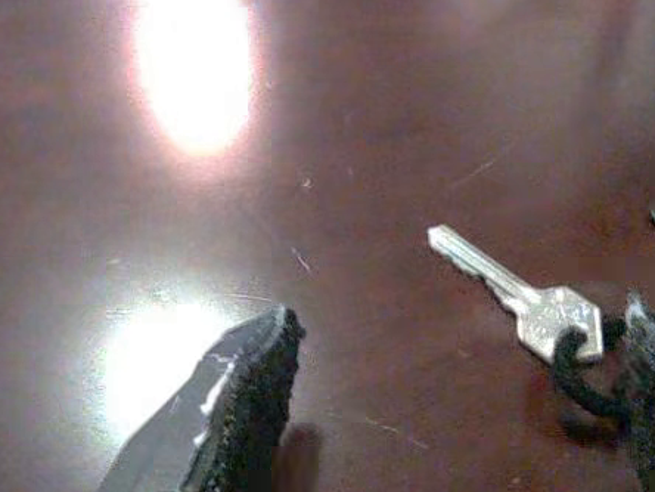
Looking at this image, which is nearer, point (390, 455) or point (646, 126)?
point (390, 455)

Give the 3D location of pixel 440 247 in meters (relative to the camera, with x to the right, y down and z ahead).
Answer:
(0.030, 0.000, 0.158)

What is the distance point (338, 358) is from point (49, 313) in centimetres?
6.5

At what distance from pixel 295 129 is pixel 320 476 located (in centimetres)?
10.7

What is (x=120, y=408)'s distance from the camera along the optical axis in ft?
0.41

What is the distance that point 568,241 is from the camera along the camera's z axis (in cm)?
16.3

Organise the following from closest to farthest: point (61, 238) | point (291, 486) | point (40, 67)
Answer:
point (291, 486), point (61, 238), point (40, 67)

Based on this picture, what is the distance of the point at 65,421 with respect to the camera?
12.1 cm

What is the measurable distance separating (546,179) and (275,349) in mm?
118

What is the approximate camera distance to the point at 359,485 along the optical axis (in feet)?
0.38

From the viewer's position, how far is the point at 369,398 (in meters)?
0.13

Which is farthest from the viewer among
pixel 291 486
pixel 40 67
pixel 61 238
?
pixel 40 67

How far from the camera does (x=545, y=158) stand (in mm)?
186

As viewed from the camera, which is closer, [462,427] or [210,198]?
[462,427]

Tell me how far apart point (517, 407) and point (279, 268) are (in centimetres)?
6.4

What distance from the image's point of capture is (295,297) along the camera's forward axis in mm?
145

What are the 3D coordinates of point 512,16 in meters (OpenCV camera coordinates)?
(0.079, -0.097, 0.248)

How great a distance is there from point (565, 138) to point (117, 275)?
0.472 feet

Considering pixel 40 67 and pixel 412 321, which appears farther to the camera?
pixel 40 67

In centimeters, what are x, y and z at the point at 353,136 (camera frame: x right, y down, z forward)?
(0.8, -3.4, 18.7)

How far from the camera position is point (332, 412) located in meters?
0.13

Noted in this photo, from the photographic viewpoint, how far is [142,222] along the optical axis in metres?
0.16
